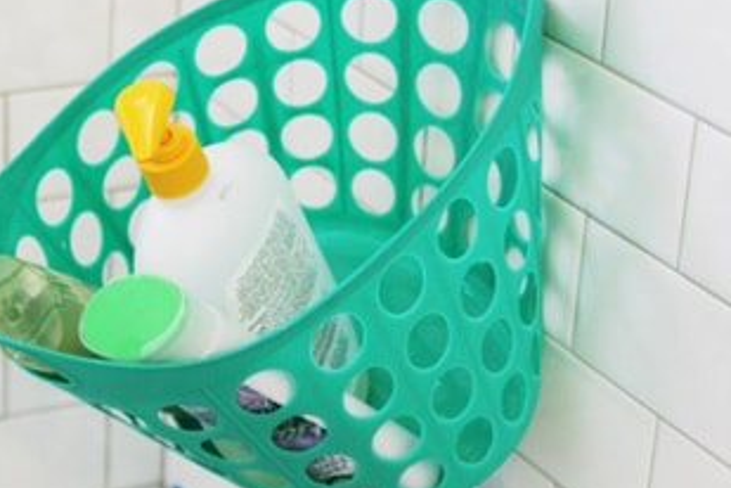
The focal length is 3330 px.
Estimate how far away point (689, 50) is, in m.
1.72
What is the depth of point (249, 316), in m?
1.76
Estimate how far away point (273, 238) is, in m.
1.78
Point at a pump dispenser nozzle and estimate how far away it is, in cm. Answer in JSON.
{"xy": [159, 140], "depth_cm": 176.2}
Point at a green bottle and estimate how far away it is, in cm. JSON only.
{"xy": [29, 306], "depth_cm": 175.6}
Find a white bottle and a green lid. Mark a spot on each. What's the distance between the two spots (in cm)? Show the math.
White bottle: pixel (218, 219), depth ≈ 177.6 cm
Green lid: pixel (133, 318), depth ≈ 169.8 cm
Difference in the image plane ≈ 6.9 cm
Depth difference = 177.6 - 169.8 = 7.8 cm
Total distance = √(difference in the image plane² + depth difference²) = √(6.9² + 7.8²) = 10.4 cm
